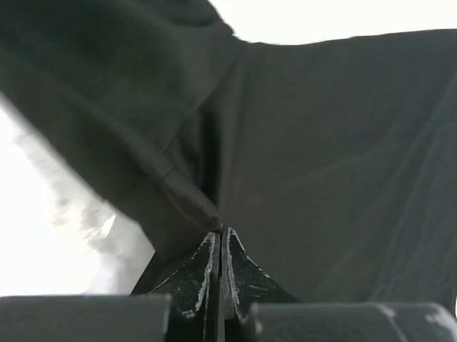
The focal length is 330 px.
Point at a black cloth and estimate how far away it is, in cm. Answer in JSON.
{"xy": [324, 148], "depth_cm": 26.6}
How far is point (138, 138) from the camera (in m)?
0.174
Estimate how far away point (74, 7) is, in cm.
14.8
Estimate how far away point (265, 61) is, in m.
0.217
